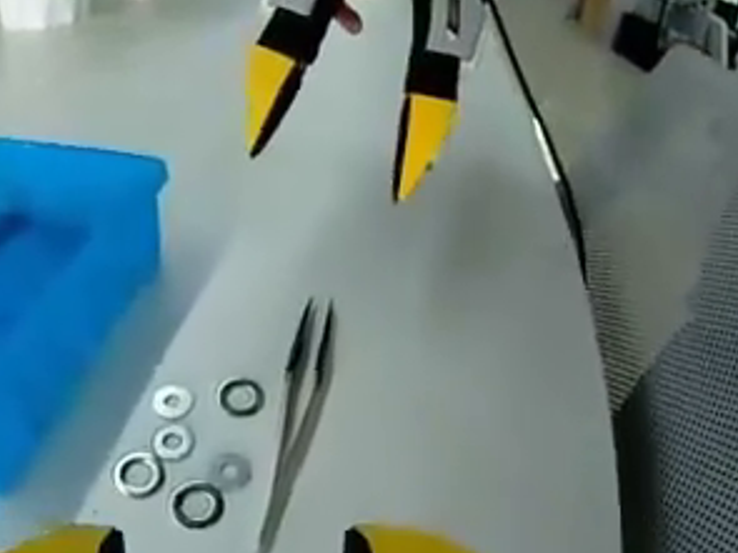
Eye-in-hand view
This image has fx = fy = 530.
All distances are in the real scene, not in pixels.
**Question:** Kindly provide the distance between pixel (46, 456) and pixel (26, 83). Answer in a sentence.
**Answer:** Going straight from pixel (46, 456) to pixel (26, 83) covers 40.9cm.

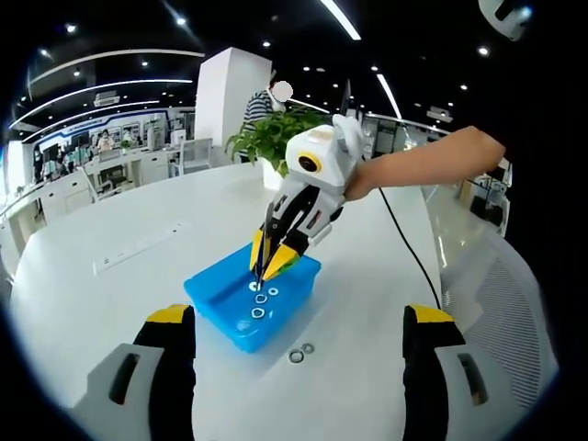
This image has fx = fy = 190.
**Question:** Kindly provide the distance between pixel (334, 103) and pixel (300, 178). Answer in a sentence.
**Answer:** Going straight from pixel (334, 103) to pixel (300, 178) covers 553.5cm.

